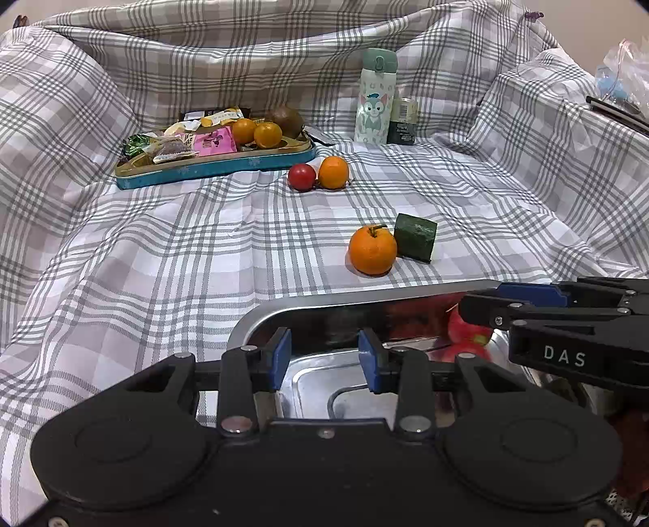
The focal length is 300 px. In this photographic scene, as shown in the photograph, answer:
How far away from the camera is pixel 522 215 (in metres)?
0.334

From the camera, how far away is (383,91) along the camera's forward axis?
1.520 ft

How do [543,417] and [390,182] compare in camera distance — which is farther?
[390,182]

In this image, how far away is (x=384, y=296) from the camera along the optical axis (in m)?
0.214

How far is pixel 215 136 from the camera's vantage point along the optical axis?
39.6 centimetres

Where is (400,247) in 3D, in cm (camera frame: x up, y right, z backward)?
(1.4, 6.6, -26.8)

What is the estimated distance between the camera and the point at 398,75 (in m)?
0.489

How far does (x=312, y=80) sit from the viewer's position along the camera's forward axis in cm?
51.0

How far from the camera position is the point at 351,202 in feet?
1.140

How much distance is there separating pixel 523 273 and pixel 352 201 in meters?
0.212

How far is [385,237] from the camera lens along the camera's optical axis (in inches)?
9.77

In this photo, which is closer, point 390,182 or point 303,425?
point 303,425

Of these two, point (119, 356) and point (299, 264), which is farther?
point (299, 264)

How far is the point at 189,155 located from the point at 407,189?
0.296m

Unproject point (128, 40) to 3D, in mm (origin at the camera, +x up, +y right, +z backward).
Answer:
(394, -352, -333)

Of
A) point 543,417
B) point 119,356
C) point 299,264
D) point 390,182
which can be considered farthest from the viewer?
point 390,182

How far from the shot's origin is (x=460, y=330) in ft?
0.679

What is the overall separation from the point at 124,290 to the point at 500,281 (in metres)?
0.318

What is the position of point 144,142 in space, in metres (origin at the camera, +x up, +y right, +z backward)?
(0.187, -0.283, -0.378)

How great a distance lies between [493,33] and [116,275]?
2.540 ft

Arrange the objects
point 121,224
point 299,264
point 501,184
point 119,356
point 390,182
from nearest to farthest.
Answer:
point 119,356, point 299,264, point 121,224, point 390,182, point 501,184

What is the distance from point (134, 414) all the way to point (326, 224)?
10.55 inches

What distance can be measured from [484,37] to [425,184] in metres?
0.414
